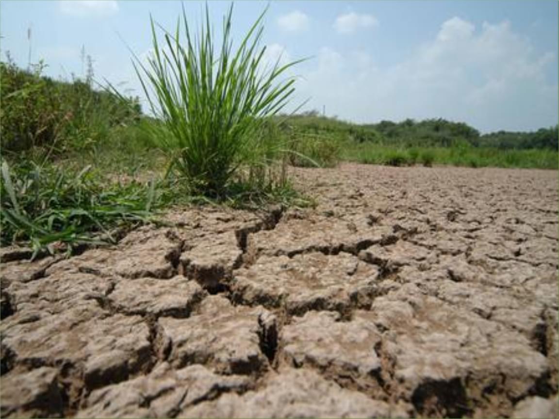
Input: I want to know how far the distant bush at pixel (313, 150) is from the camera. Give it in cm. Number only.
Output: 470
